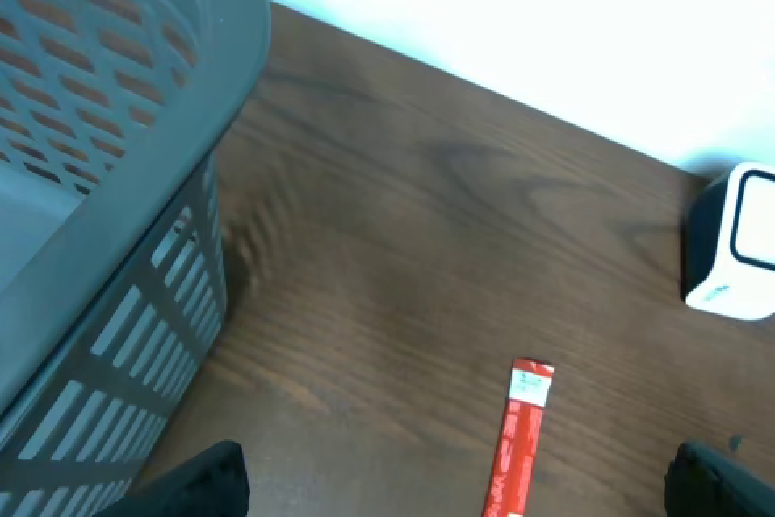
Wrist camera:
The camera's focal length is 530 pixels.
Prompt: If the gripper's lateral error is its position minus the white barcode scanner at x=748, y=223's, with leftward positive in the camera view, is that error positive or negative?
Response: positive

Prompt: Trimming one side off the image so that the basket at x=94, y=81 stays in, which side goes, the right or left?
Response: right

